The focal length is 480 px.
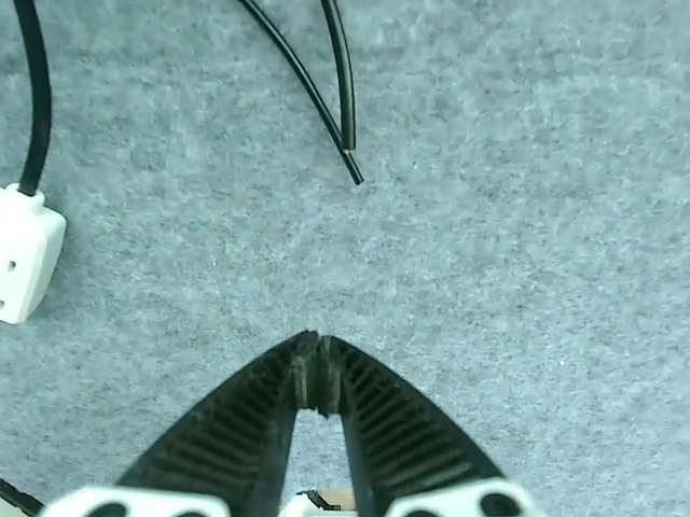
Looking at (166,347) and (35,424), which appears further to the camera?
(35,424)

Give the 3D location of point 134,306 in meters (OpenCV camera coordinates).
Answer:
(-0.096, 0.020, 0.209)

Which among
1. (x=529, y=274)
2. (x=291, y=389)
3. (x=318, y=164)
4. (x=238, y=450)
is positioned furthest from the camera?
(x=529, y=274)

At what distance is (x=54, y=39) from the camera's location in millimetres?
158

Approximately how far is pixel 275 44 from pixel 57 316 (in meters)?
0.15

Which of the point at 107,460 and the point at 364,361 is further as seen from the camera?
the point at 107,460

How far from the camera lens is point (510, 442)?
24.6 centimetres

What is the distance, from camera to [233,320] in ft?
0.70

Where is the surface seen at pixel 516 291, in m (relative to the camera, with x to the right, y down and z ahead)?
(0.067, 0.014, 0.203)

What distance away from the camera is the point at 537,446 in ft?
0.81

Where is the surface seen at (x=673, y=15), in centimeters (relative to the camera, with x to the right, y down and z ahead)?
(10.1, -7.8, 15.4)

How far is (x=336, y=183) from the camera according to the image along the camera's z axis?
18.1 cm

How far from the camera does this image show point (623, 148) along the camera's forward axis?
17.4 cm

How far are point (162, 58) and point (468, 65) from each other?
10.1 cm

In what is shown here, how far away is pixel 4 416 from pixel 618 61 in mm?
311

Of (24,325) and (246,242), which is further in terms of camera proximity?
(24,325)

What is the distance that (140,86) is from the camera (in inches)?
6.49

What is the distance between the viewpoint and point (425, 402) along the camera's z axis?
0.10m

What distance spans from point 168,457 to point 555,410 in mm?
204

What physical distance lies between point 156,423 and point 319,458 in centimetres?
8.4

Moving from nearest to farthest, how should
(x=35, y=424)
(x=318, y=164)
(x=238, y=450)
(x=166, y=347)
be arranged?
1. (x=238, y=450)
2. (x=318, y=164)
3. (x=166, y=347)
4. (x=35, y=424)

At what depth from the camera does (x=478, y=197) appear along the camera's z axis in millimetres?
184
